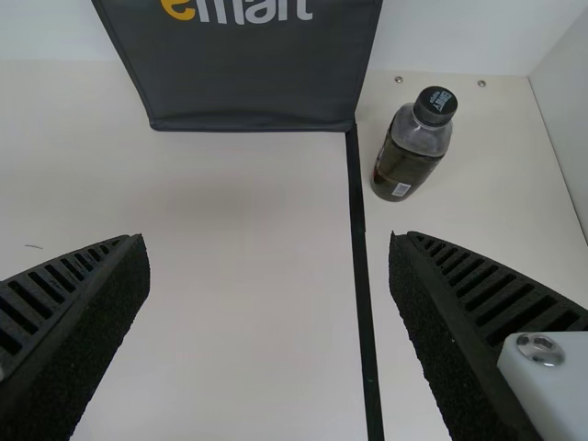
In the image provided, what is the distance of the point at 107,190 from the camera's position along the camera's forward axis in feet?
1.572

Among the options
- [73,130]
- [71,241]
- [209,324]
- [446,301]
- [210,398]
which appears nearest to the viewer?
[446,301]

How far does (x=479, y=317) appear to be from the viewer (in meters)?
0.076

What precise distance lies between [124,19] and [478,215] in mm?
484

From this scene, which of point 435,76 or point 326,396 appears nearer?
point 326,396

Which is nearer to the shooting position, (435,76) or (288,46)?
(288,46)

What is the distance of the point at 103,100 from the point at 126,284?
54.4 cm

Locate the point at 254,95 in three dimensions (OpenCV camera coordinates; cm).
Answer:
(-5.1, -16.1, 46.5)

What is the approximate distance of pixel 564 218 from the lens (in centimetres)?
49.5

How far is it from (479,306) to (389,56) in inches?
22.80

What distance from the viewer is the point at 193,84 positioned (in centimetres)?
44.7

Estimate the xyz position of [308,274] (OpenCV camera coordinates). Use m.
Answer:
(0.017, 0.066, 0.443)

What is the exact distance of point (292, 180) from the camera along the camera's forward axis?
1.636 ft

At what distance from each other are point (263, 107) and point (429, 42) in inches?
11.16

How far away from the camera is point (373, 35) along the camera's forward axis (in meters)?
0.393

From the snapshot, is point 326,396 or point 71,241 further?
point 71,241

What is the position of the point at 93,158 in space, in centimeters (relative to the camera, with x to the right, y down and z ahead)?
(-28.1, -8.6, 50.0)

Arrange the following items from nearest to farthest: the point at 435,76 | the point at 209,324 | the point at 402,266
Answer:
the point at 402,266, the point at 209,324, the point at 435,76

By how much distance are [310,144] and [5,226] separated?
41.3 centimetres

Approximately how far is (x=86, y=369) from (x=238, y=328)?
0.345 metres

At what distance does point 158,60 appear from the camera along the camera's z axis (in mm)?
414

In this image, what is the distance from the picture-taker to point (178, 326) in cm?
40.9

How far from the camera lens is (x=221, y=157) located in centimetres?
50.9
